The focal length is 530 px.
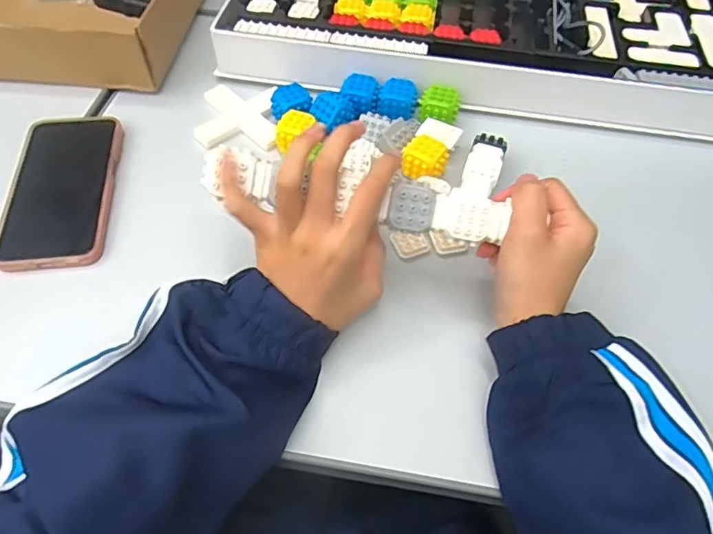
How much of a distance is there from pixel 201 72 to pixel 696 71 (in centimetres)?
50.5

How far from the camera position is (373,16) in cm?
57.1

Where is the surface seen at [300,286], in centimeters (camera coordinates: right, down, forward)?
(-3.6, 1.3, 34.3)

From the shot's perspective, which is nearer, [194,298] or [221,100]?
[194,298]

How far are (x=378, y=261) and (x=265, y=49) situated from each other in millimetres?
284

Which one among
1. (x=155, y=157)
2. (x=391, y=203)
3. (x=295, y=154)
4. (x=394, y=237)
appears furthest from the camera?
(x=155, y=157)

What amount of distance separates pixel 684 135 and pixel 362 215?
393 mm

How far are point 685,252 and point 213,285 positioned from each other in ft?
1.36

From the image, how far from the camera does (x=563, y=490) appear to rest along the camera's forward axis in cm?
29.5

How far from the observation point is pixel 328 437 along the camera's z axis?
14.10 inches

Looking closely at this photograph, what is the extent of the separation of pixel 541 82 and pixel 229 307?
0.38 m

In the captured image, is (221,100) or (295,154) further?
(221,100)

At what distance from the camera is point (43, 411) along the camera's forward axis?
12.47 inches

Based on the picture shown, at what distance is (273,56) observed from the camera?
1.761 ft

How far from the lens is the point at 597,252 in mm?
504

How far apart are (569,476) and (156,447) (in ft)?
0.76

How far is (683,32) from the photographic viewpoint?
555mm

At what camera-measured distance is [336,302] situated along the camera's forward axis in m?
0.35

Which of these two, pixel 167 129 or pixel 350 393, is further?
pixel 167 129

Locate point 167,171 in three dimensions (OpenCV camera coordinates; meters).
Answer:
(-0.178, -0.090, 0.497)

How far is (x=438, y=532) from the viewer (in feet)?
1.30

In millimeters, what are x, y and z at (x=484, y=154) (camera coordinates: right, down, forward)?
(114, -100, 468)

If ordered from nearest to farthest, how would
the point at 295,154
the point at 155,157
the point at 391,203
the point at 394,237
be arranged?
the point at 295,154, the point at 391,203, the point at 394,237, the point at 155,157
